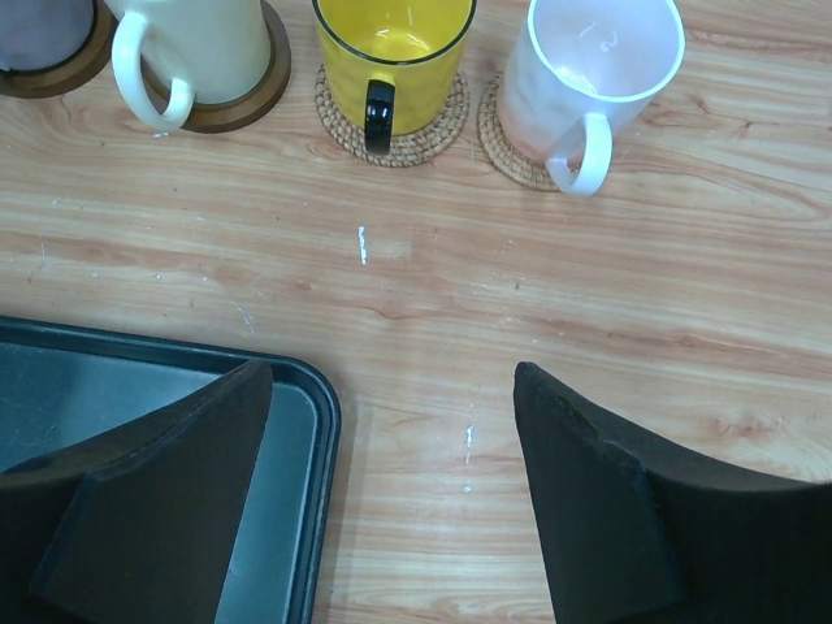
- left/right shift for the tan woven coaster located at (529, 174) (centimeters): right by 8.8
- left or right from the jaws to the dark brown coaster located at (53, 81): left
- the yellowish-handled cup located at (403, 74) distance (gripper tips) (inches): 7.3
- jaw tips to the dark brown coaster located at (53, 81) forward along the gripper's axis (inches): 9.6
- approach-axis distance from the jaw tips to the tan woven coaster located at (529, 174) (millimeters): 216
